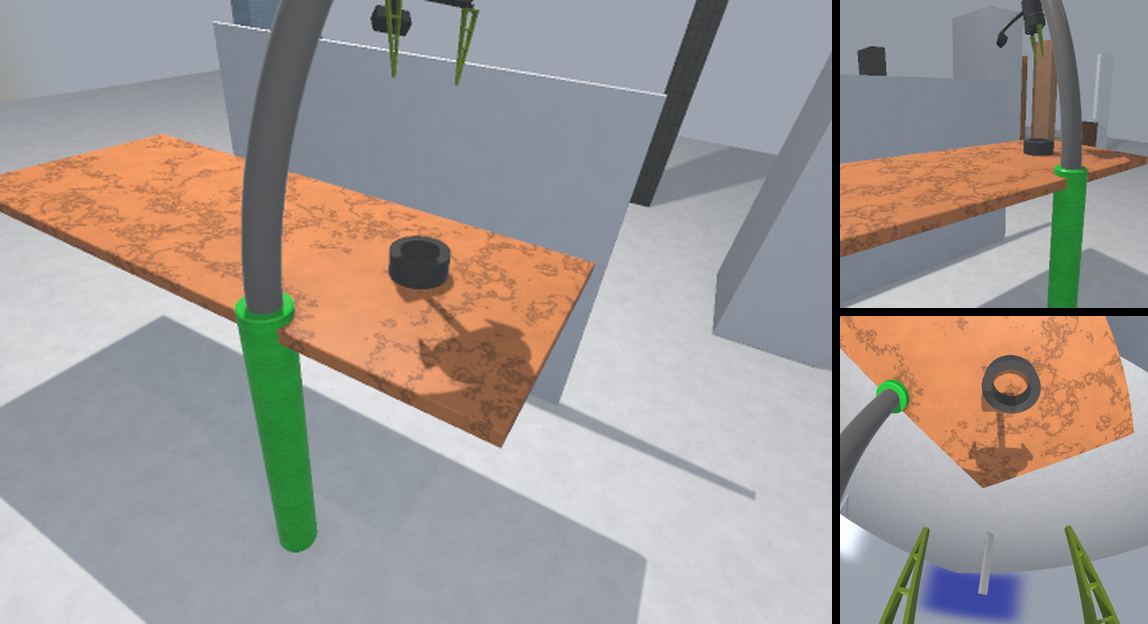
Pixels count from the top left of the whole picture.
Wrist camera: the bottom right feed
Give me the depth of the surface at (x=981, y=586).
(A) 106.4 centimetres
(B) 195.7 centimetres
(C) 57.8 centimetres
B
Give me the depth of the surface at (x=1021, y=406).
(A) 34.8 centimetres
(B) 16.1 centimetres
A
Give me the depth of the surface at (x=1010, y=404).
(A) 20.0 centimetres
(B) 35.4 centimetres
B
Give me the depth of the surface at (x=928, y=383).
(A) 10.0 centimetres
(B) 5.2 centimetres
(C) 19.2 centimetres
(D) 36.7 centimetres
D
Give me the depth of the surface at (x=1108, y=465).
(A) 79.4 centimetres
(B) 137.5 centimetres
B
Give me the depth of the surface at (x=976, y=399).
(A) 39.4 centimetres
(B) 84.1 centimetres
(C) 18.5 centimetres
A
